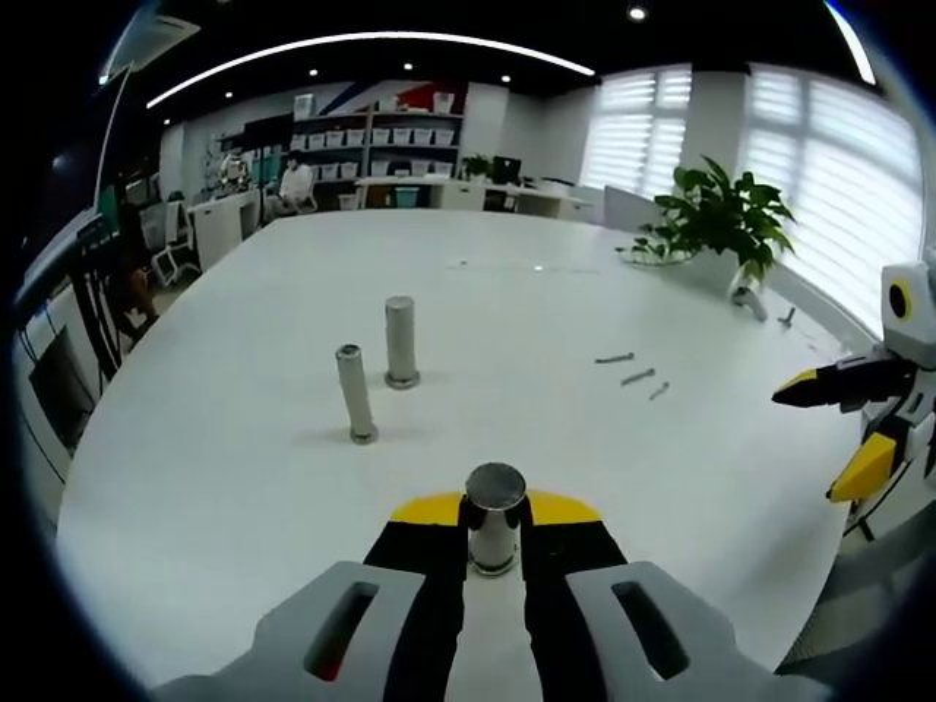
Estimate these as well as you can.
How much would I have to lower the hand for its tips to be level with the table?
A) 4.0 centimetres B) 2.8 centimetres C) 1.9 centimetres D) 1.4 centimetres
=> A)
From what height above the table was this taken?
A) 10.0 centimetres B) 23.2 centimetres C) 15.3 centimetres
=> C)
